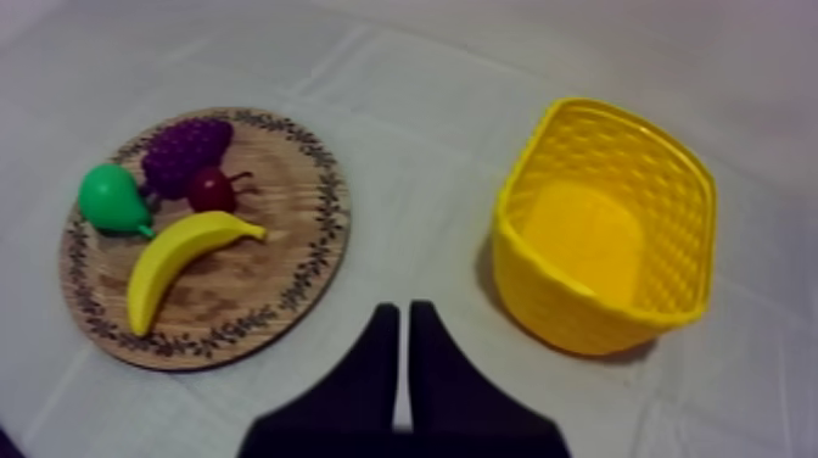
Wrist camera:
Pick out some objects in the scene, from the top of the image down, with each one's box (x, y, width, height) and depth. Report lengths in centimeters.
- yellow basket: [492, 99, 224, 255], 46.0 cm
- round wooden plate: [60, 108, 291, 262], 37.3 cm
- purple toy grapes: [141, 118, 93, 82], 40.5 cm
- green toy pear: [78, 163, 77, 75], 36.6 cm
- red toy cherry: [186, 167, 66, 46], 39.7 cm
- yellow toy banana: [128, 211, 137, 125], 37.2 cm

